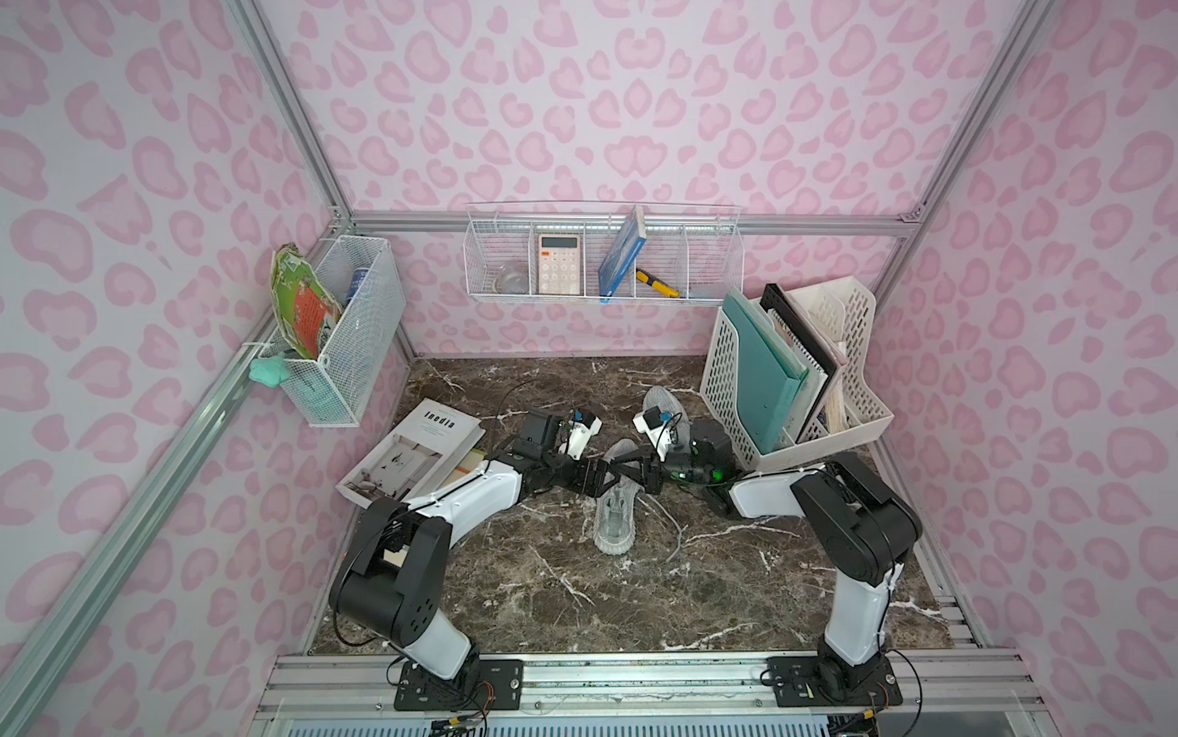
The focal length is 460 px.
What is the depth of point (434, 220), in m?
0.95
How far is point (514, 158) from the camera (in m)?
0.89
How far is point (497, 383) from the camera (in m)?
1.19
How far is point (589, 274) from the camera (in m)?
1.04
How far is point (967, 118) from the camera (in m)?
0.82
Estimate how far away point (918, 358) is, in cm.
101.4
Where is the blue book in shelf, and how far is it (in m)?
(617, 268), 0.918 m
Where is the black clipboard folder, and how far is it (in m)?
(774, 296), 0.907 m
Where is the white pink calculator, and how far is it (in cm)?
(559, 255), 96.6 cm
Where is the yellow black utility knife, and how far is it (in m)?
(640, 274), 1.007 m
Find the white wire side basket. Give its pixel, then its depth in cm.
(332, 389), 74.5 cm
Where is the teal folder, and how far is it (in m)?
(772, 370), 0.784 m
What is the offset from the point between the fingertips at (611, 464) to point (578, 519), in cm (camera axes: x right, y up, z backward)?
-6.7, -12.3, -6.1
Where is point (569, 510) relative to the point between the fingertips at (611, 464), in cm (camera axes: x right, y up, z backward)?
-8.7, -10.8, -7.4
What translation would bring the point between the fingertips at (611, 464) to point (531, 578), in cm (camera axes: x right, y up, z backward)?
-15.0, -21.3, 1.5
